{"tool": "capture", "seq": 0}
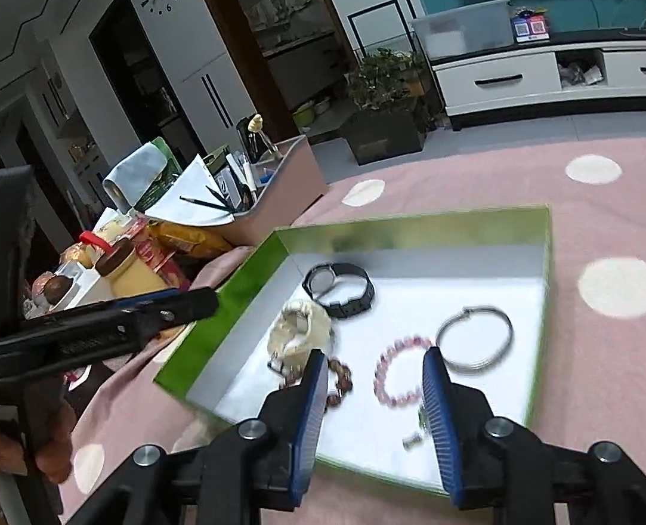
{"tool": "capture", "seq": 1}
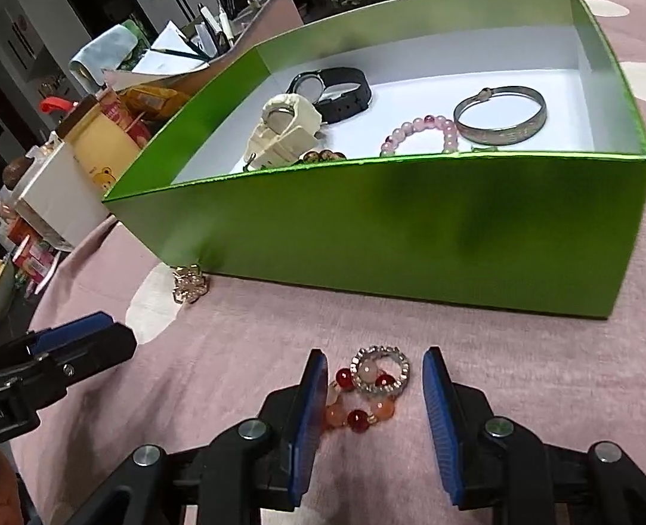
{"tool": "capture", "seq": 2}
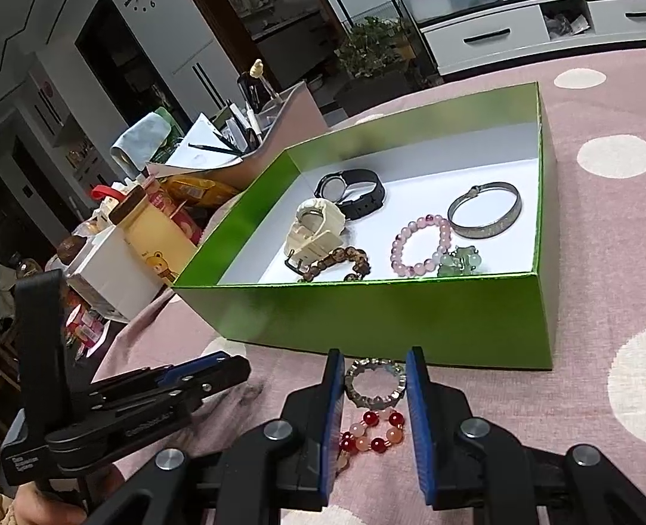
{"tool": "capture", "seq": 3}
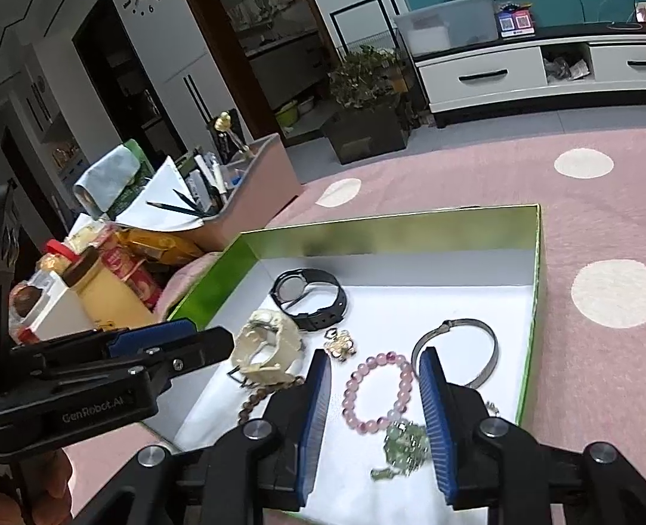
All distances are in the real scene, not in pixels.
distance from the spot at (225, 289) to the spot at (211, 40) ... 2571 mm
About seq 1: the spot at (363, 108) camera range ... 265 mm
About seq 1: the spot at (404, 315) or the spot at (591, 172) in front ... the spot at (591, 172)
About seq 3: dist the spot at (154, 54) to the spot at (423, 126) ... 2248 mm
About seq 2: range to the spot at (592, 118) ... 270 mm
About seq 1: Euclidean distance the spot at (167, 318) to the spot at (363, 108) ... 207 mm
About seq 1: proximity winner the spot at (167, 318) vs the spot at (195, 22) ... the spot at (167, 318)
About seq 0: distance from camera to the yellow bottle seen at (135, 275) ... 431 mm
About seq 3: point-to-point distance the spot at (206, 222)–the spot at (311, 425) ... 429 mm
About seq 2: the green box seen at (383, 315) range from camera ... 175 mm
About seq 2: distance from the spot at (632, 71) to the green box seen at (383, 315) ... 450 mm
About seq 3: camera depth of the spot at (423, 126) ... 1832 mm
